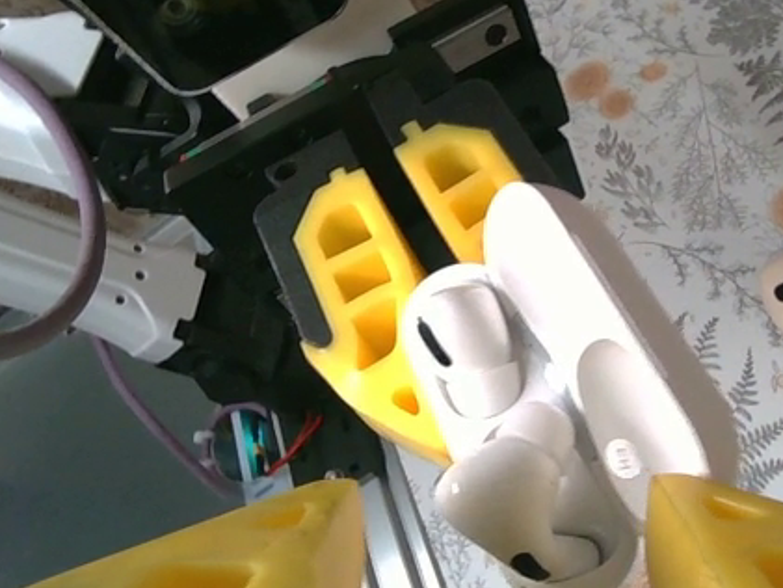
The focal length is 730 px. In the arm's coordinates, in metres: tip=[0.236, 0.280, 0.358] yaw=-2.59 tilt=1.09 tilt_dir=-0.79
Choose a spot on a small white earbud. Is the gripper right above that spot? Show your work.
Small white earbud: pixel (497, 495)
Where the gripper would land: (576, 548)
Error right in the image ≈ -0.008 m
Error up in the image ≈ 0.006 m
Image right, in the arm's axes = (cos(yaw), sin(yaw)) = (cos(-2.59), sin(-2.59)) = (-0.852, -0.524)
Image up, in the arm's axes = (-sin(yaw), cos(yaw)) = (0.524, -0.852)
Move = error right × image right + error up × image up = -0.008 × (-0.852, -0.524) + 0.006 × (0.524, -0.852) = (0.010, -0.001) m
Target = tip + move = (0.236, 0.280) + (0.010, -0.001) = (0.246, 0.279) m
Distance to move = √(0.010² + (-0.001)²) = 0.010 m
Lined up (within 0.02 m)? 0.010 < 0.02, so yes
